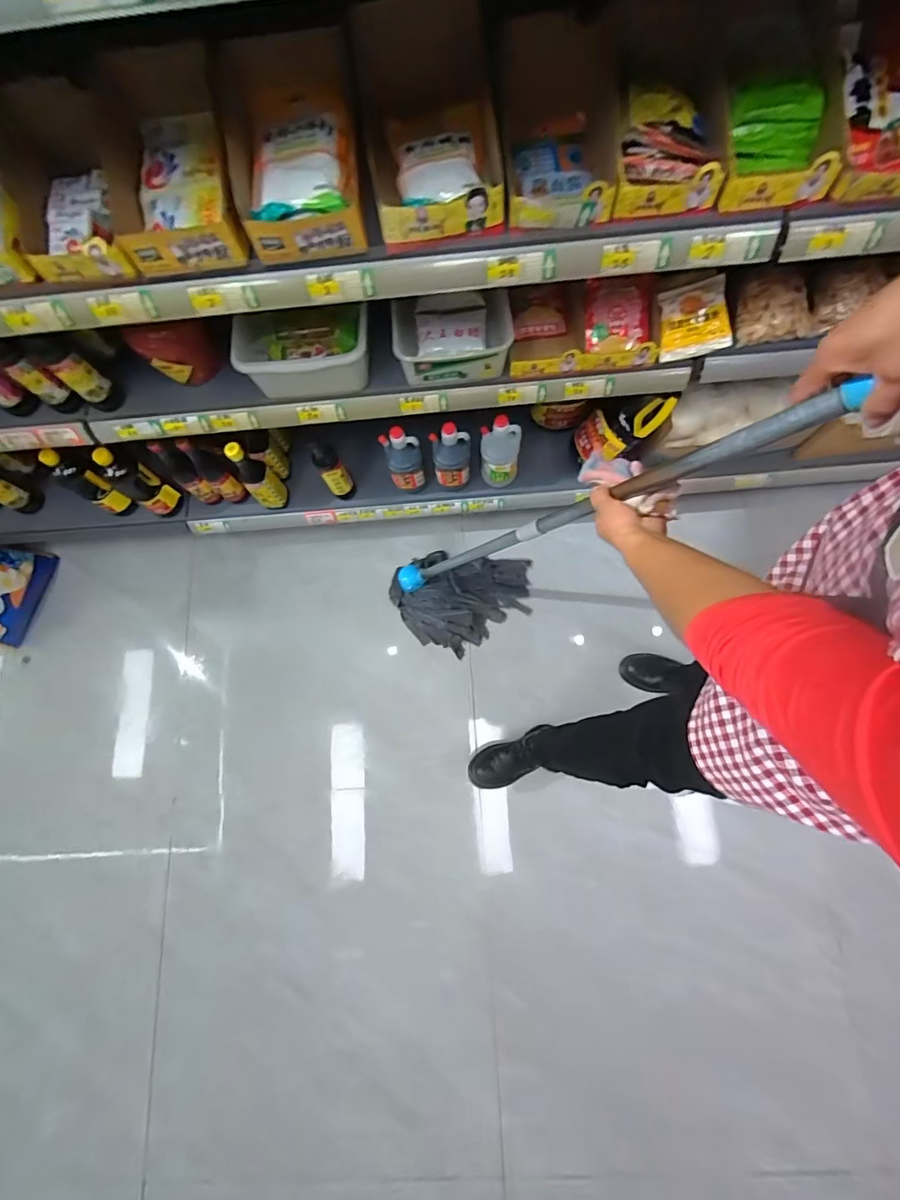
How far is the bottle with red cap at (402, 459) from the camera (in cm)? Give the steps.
Endpoints: (394, 425), (416, 492)
True size ≈ 16.5 cm
Size in the image = √((416 − 394)² + (492 − 425)²) = 71 px
Focal length ≈ 480 px
Distance from the camera = focal length × true size / size in the image = 480 × 16.5 / 71 = 111.5 cm
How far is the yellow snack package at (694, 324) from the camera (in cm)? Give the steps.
Endpoints: (692, 273), (692, 359)
True size ≈ 15.0 cm
Size in the image = 359 − 273 = 86 px
Distance from the camera = focal length × true size / size in the image = 480 × 15.0 / 86 = 83.7 cm
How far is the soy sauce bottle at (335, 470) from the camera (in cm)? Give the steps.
Endpoints: (314, 442), (350, 499)
True size ≈ 15.9 cm
Size in the image = √((350 − 314)² + (499 − 442)²) = 67 px
Distance from the camera = focal length × true size / size in the image = 480 × 15.9 / 67 = 113.9 cm
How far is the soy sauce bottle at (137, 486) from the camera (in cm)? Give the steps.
Endpoints: (93, 448), (178, 513)
True size ≈ 25.7 cm
Size in the image = √((178 − 93)² + (513 − 448)²) = 107 px
Distance from the camera = focal length × true size / size in the image = 480 × 25.7 / 107 = 115.3 cm
